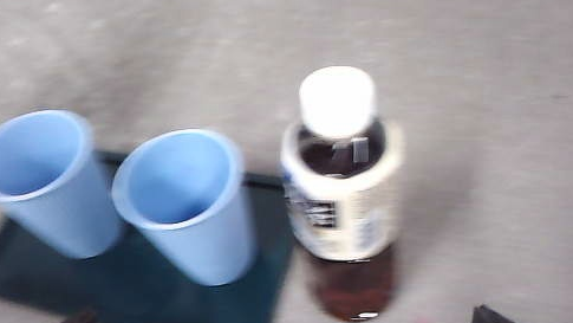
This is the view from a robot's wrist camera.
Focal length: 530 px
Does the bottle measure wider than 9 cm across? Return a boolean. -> false
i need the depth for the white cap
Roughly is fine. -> approximately 25 cm
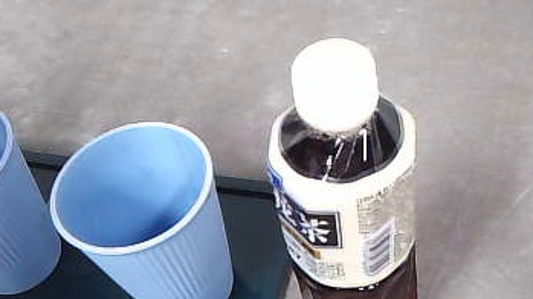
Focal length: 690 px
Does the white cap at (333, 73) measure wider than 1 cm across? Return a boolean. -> true
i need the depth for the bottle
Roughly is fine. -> approximately 26 cm
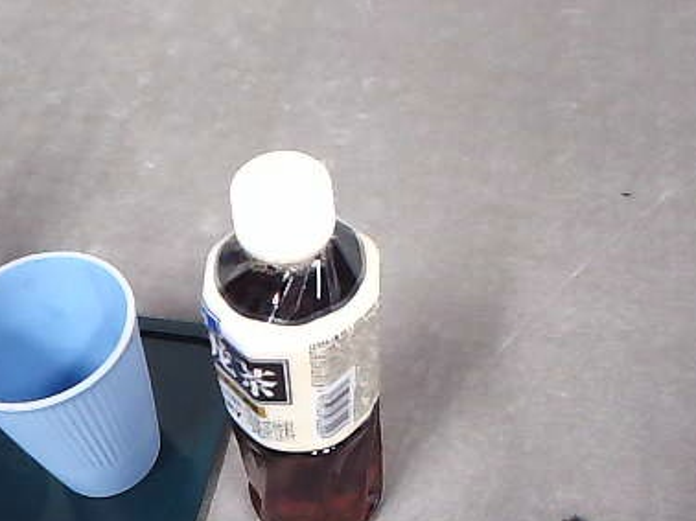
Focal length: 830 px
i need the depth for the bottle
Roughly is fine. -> approximately 26 cm
